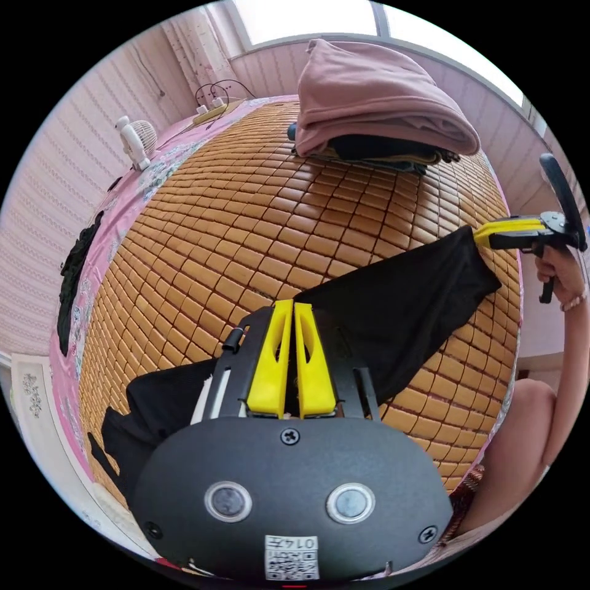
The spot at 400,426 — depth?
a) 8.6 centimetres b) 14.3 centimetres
b) 14.3 centimetres

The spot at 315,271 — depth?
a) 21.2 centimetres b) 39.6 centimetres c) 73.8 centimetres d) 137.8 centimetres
a) 21.2 centimetres

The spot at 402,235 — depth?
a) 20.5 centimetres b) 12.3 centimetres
a) 20.5 centimetres

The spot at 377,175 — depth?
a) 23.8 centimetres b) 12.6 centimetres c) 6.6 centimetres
a) 23.8 centimetres

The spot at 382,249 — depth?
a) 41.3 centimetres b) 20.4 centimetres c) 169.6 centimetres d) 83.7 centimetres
b) 20.4 centimetres

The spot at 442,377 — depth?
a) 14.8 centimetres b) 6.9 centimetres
a) 14.8 centimetres

